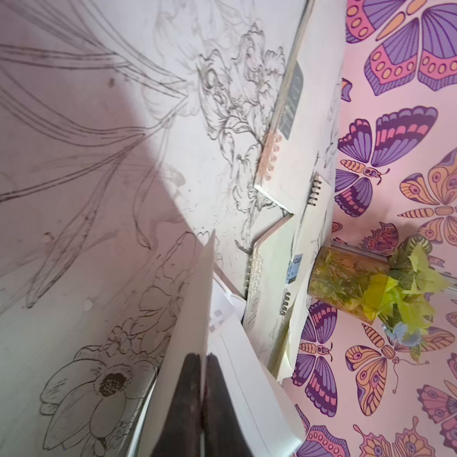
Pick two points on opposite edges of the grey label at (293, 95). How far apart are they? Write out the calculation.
Actual span ≈ 7.0 cm
Edges: (282, 134), (301, 70)
Span in the image = sqrt((301 - 282)^2 + (134 - 70)^2) = 67 px
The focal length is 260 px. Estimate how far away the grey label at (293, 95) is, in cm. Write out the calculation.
Distance from the camera = focal length * actual span / span in the image = 260 * 7.0 / 67 = 27.2 cm
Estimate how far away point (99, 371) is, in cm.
15.6
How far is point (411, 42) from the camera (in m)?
0.391
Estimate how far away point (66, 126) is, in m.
0.106
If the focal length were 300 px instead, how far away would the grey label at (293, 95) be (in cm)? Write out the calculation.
Distance from the camera = focal length * actual span / span in the image = 300 * 7.0 / 67 = 31.3 cm
